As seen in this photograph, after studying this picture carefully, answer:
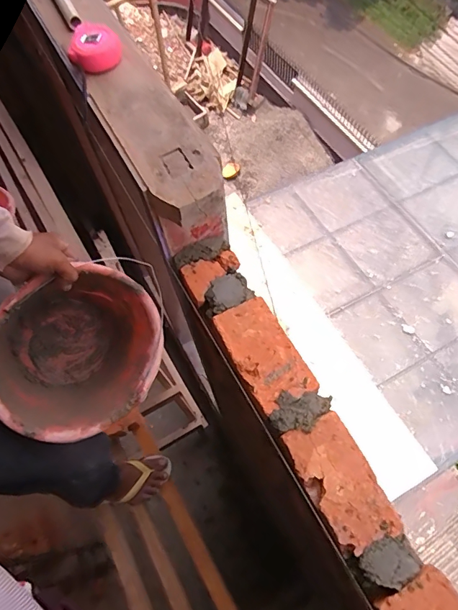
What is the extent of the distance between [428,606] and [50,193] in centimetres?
195.2

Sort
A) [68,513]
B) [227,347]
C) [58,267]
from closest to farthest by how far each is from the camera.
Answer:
[58,267]
[227,347]
[68,513]

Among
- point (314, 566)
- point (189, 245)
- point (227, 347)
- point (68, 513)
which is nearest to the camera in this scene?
point (227, 347)

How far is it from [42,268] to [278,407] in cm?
40.0

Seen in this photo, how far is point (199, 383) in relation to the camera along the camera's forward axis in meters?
2.764

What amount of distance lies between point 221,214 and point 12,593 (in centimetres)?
65.4

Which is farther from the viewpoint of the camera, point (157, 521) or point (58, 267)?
point (157, 521)

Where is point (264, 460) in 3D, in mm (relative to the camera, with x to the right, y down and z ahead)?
(216, 946, 2630)

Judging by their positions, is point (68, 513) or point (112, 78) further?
point (68, 513)

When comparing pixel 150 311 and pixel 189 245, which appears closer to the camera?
pixel 150 311

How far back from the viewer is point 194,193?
2.076 ft

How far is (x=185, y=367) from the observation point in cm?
280.9

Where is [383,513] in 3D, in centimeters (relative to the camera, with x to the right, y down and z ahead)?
(21.8, 29.4, 61.1)

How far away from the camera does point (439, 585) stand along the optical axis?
0.571 m

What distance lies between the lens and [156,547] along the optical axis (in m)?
1.133

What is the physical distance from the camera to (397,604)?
22.20 inches

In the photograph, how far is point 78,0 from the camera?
89.7cm

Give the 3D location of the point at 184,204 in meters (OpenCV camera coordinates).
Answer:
(-0.064, -0.145, 0.626)

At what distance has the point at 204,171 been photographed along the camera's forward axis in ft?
2.143

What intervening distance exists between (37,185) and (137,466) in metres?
1.356

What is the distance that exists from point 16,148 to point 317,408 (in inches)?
75.08

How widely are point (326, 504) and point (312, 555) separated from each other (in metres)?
2.029

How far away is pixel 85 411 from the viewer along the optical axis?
2.096 feet
